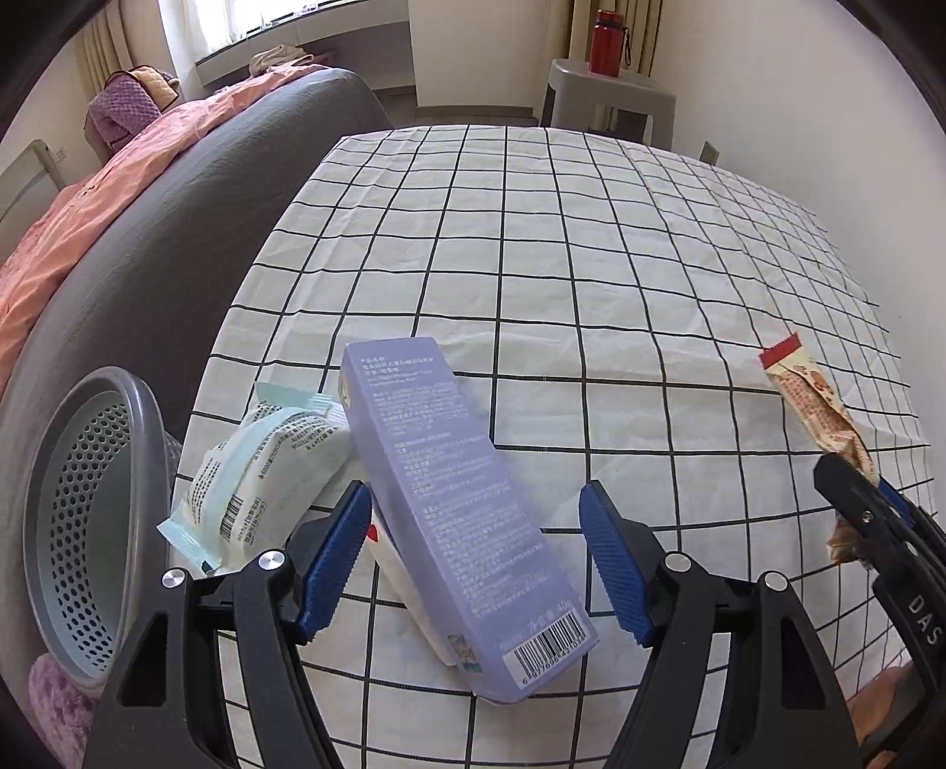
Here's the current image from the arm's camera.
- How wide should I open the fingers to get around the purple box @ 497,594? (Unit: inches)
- 1.9 inches
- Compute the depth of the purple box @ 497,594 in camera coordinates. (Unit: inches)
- 4.2 inches
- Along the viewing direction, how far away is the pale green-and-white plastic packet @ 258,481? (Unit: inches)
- 5.0 inches
